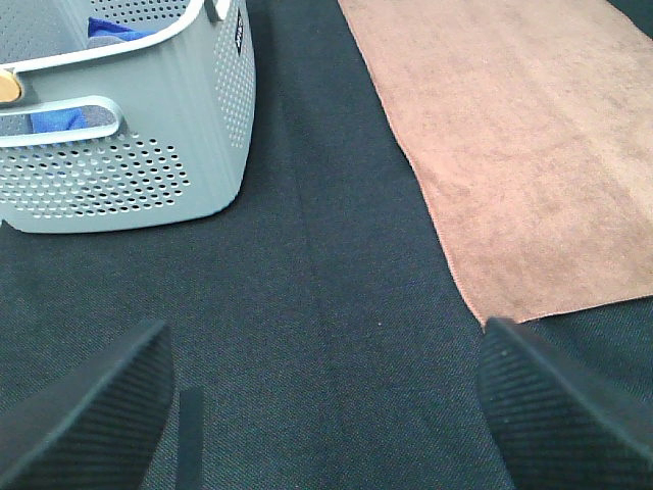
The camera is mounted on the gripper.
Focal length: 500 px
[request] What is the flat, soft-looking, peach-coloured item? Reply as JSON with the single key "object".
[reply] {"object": "cloth"}
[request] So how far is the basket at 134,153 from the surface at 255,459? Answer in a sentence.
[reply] I'd say 24.9 cm.
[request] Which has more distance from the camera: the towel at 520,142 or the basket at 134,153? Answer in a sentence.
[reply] It would be the towel.
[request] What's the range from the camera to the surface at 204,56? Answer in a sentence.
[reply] It's 38.4 cm away.
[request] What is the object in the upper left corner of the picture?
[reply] It is a grey plastic basket with small holes in its sides.
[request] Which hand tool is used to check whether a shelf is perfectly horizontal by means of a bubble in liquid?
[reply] A spirit level
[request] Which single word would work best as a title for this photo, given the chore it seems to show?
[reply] Laundry
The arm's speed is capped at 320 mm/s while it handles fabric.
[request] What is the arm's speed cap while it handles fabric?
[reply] The arm's speed is capped at 320 mm/s.
